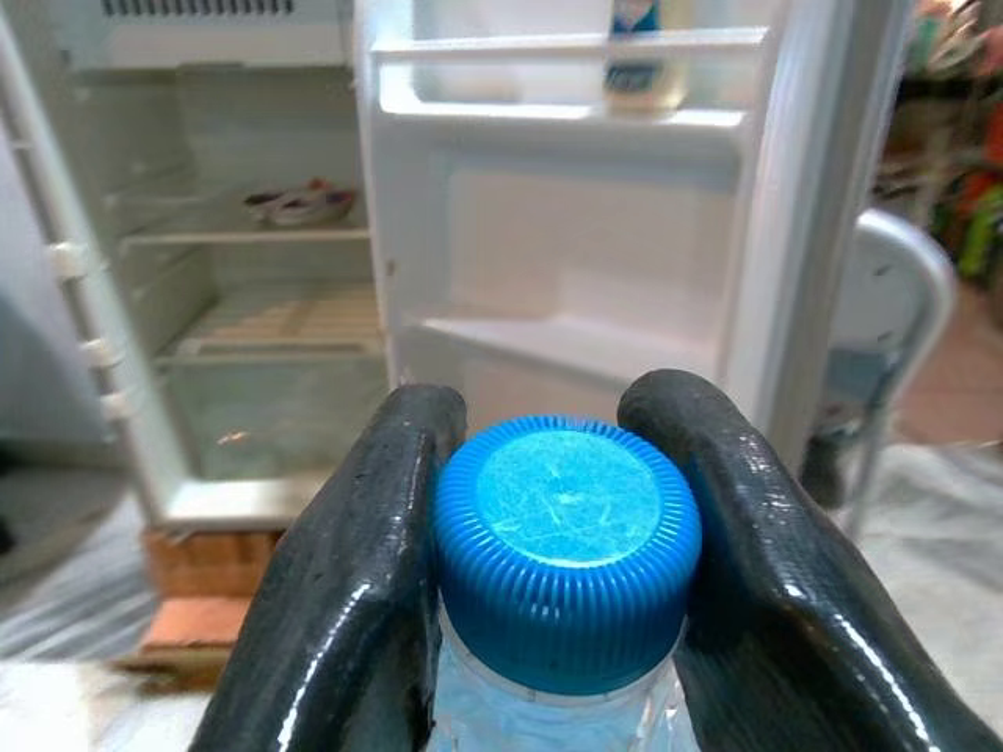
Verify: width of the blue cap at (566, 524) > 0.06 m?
Nope
